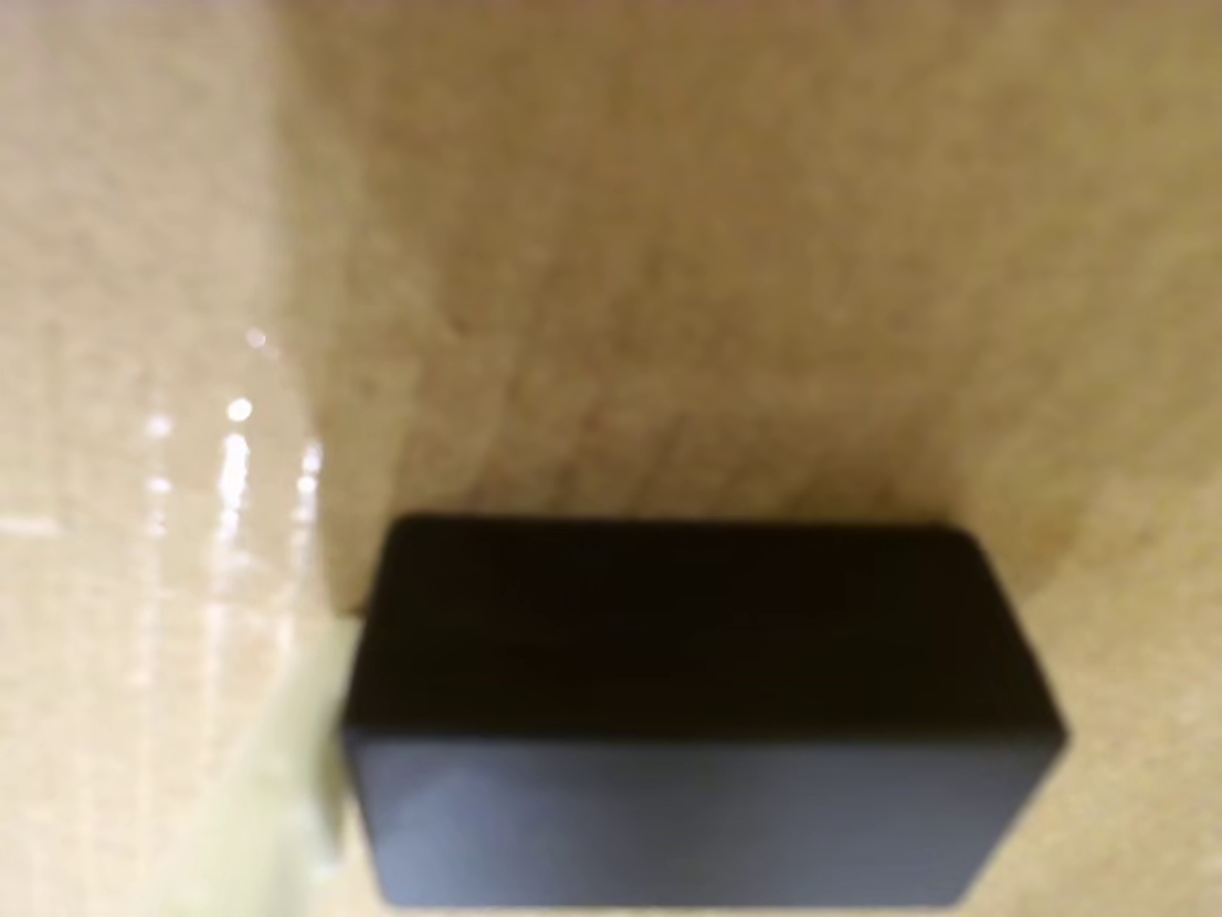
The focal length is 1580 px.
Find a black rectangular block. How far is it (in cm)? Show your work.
Location: (604, 715)
Endpoints: (346, 711), (1056, 711)
Apparent size = 1056 − 346 = 710 px
Real size ≈ 4.1 cm
Distance = focal length × real size ÷ apparent size = 1580 × 4.1 ÷ 710 = 9.1 cm
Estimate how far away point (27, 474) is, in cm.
9.8
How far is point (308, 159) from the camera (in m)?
0.08
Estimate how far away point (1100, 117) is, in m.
0.09
